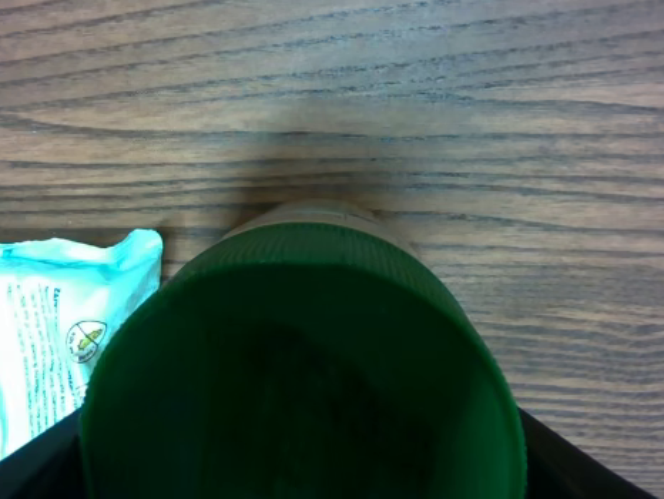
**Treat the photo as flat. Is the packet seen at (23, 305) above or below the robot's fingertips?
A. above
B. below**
A

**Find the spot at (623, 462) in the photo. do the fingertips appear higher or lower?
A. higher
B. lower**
A

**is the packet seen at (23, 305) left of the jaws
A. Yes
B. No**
A

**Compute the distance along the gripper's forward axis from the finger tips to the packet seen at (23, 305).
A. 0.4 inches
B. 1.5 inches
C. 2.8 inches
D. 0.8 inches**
B

